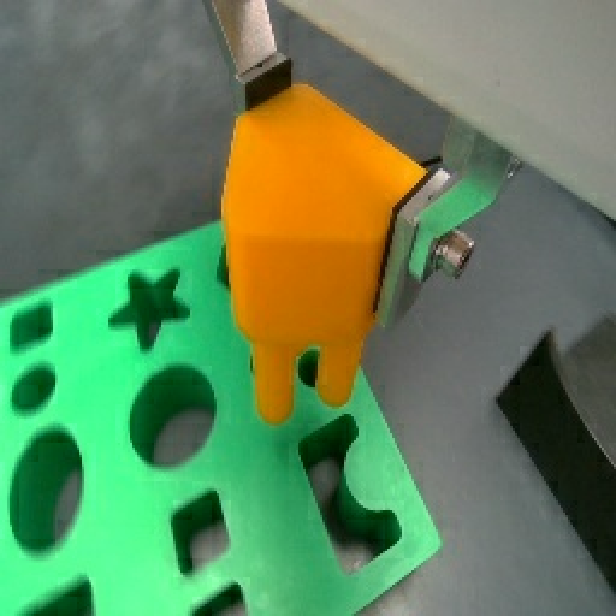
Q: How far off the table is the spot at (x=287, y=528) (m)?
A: 0.050
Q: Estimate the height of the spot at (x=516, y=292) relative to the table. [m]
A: 0.000
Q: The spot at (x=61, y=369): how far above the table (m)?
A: 0.050
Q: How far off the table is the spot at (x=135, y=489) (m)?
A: 0.050
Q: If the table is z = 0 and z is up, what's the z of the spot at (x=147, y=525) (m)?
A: 0.050
